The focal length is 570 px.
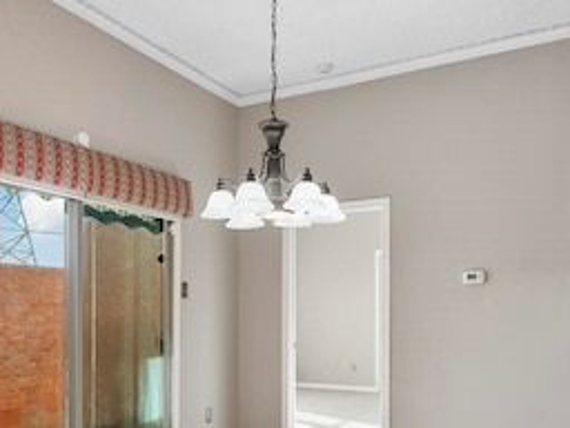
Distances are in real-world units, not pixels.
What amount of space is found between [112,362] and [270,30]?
2511 mm

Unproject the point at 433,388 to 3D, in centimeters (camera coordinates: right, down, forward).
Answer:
(113, 135, 424)

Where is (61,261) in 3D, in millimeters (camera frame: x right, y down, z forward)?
(-1382, 312, 3486)

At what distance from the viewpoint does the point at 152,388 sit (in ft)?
13.4

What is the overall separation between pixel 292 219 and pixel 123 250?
177cm

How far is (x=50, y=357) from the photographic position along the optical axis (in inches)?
130

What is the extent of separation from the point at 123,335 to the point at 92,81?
5.49ft

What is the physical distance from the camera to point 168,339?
425cm

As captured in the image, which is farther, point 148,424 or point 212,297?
point 212,297

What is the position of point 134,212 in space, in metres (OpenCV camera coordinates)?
(-1.07, 0.02, 4.08)

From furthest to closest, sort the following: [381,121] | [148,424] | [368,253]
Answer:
[368,253]
[381,121]
[148,424]

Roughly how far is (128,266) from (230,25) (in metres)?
1.77

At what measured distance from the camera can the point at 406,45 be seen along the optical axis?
447 cm

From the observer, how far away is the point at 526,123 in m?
4.29

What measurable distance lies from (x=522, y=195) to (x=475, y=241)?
1.46 feet

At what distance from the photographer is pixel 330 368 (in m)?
9.03

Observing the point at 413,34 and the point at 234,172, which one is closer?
the point at 413,34

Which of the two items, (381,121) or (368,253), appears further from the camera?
(368,253)

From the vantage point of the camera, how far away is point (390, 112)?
4.76 metres

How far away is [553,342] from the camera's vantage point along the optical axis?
3942mm

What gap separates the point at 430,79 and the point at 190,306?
256 cm

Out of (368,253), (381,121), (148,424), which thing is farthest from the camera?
(368,253)

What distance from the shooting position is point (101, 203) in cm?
377
